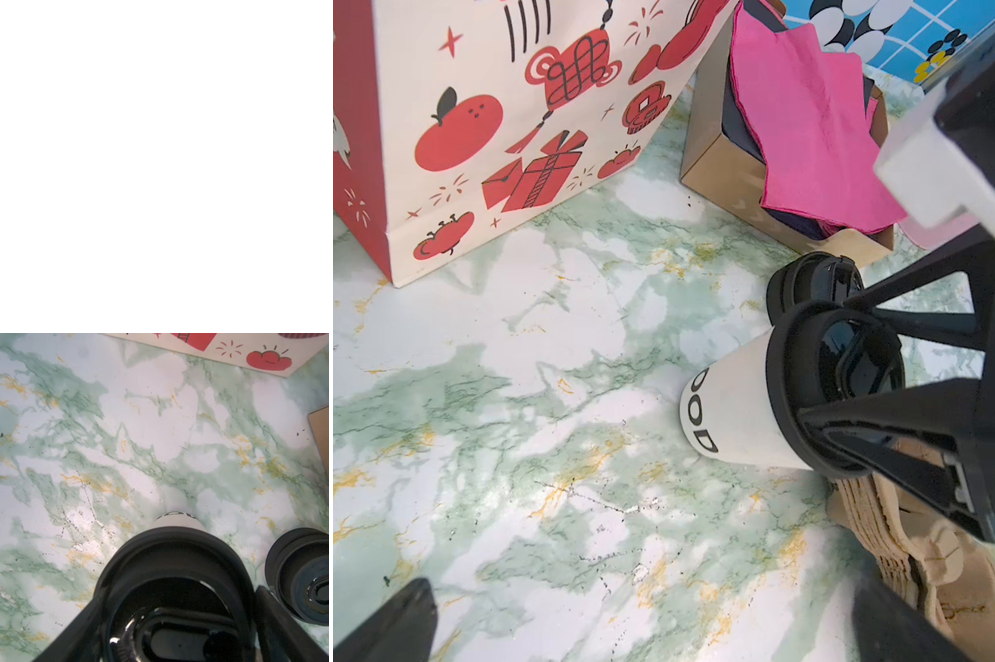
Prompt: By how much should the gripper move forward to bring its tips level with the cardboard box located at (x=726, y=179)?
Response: 31.8 centimetres.

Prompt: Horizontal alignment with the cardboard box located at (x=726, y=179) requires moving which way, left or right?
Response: Right.

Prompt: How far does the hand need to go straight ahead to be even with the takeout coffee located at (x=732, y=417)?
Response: 14.4 centimetres.

